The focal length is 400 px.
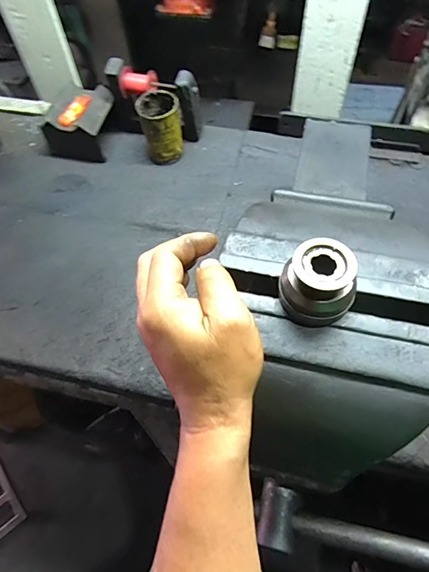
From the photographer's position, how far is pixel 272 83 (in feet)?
4.156

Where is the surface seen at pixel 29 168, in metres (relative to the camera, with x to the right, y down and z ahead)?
(-0.378, -0.240, 0.821)

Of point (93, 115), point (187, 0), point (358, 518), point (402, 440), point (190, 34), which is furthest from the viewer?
point (190, 34)

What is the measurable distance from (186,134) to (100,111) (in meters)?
0.171

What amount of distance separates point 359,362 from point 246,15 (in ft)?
3.802

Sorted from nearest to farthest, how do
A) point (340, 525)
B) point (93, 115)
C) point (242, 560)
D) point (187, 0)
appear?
point (242, 560)
point (340, 525)
point (93, 115)
point (187, 0)

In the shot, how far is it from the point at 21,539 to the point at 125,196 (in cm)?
106.7

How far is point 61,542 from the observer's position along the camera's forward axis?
3.876 ft

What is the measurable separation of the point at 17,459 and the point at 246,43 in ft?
4.693

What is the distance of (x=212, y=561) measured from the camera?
0.812 feet

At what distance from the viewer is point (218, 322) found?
253 mm

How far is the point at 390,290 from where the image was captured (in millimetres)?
332

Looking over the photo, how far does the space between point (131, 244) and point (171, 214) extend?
0.094 metres

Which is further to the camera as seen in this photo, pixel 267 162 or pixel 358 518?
pixel 358 518

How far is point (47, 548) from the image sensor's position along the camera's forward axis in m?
1.171

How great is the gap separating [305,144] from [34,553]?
1.311m

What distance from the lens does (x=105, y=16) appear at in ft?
3.723

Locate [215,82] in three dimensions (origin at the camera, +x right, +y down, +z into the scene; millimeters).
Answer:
(3, -693, 1363)

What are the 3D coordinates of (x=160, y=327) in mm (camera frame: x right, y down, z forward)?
(-34, 26, 256)

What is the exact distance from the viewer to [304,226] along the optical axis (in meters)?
0.392

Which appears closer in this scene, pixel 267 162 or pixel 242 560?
pixel 242 560

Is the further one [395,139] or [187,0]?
[187,0]

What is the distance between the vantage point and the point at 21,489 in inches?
47.87
